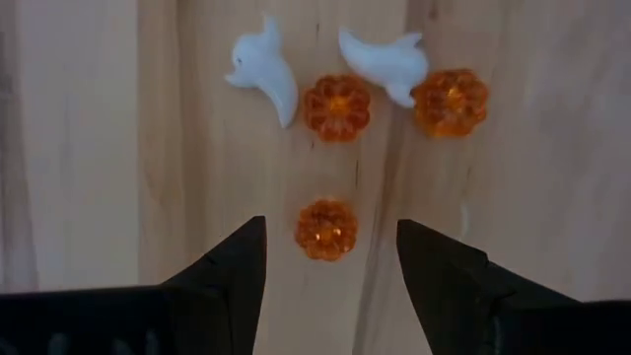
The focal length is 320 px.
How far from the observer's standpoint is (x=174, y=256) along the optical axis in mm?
130

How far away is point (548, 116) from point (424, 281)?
81mm

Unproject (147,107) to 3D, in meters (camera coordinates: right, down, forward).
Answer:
(-0.063, -0.027, 0.118)

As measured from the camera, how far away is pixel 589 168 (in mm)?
120

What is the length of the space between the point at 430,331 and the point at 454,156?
0.210 feet

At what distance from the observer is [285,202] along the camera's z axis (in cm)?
12.5

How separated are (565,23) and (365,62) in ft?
0.24

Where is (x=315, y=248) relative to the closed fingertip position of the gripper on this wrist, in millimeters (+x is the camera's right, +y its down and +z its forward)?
(-11, 7, 11)

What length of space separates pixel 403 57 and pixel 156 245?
118 millimetres

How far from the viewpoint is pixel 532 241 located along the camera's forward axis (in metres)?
0.13

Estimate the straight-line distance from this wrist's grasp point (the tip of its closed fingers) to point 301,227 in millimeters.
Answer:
20

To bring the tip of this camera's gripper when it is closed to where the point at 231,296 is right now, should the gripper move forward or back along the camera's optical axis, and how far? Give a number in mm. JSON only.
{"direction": "back", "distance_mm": 42}

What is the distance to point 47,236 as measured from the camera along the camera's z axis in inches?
5.09

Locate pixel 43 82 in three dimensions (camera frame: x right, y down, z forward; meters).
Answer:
(-0.101, -0.036, 0.117)

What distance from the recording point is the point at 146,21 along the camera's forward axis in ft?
0.37

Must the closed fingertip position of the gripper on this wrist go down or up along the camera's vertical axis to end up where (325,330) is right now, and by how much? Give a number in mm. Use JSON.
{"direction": "down", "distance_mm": 46}

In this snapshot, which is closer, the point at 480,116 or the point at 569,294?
the point at 480,116

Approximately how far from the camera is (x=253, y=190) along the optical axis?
124 millimetres

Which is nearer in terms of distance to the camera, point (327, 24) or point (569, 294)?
point (327, 24)

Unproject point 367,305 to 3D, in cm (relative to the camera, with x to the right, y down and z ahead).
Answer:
(2.1, 5.2, 13.4)

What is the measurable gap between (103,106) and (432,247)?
12.4cm

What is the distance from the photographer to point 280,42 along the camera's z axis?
112 millimetres

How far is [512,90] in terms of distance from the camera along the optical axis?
11.5 cm

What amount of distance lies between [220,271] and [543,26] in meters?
0.13
